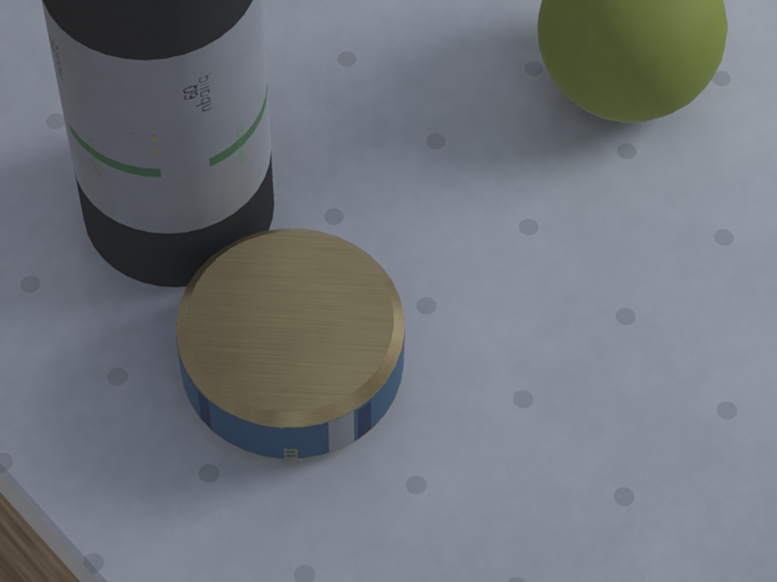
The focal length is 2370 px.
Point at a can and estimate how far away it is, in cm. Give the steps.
Location: (290, 343)
Opposite edges: (290, 228), (290, 459)
Size in the image = 459 - 228 = 231 px
Actual size ~ 8.8 cm
Distance = focal length * actual size / size in the image = 2370 * 8.8 / 231 = 90.3 cm
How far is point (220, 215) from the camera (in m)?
0.89
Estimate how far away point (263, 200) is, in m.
0.91
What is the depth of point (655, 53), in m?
0.91
